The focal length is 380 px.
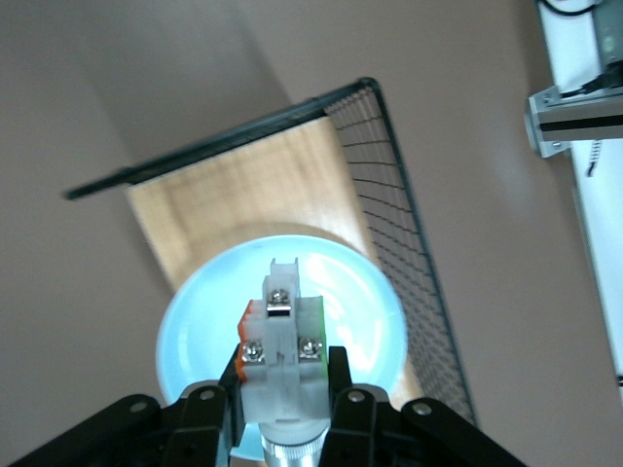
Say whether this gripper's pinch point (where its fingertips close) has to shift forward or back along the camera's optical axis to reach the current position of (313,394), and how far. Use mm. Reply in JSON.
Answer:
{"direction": "back", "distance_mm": 38}

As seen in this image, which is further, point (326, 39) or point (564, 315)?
point (564, 315)

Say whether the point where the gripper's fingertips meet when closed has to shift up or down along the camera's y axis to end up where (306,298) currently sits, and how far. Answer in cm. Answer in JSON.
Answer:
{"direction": "up", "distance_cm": 3.9}

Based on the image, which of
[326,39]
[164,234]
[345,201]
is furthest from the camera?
[326,39]

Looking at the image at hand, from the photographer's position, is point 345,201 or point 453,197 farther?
point 453,197

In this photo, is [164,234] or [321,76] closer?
[164,234]

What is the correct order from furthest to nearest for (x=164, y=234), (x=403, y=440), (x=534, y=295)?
1. (x=534, y=295)
2. (x=164, y=234)
3. (x=403, y=440)

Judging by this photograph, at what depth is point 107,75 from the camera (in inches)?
14.89

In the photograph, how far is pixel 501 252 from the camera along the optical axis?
0.496 metres

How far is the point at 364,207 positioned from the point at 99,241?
0.299 m

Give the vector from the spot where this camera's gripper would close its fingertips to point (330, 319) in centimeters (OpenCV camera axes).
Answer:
(2.3, 0.3, 13.7)

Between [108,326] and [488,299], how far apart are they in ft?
1.563

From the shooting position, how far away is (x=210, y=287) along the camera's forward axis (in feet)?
0.892

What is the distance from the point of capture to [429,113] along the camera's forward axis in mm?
442

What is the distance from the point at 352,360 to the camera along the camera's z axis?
0.312m

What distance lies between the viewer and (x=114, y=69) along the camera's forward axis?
1.240 ft

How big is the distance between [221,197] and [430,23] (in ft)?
1.079

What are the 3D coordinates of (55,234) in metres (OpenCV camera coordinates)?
(-0.276, -0.003, 0.399)

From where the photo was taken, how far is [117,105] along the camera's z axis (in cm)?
38.5

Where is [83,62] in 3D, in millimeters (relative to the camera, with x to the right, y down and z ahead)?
(-230, -174, 372)

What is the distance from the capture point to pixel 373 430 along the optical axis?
0.097 meters

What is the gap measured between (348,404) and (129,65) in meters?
0.401

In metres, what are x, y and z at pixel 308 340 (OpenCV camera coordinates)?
(-0.002, 0.034, 0.127)

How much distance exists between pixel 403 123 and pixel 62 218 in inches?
15.36

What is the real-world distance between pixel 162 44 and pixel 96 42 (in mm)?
62

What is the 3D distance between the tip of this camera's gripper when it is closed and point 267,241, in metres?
0.115

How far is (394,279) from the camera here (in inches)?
11.15
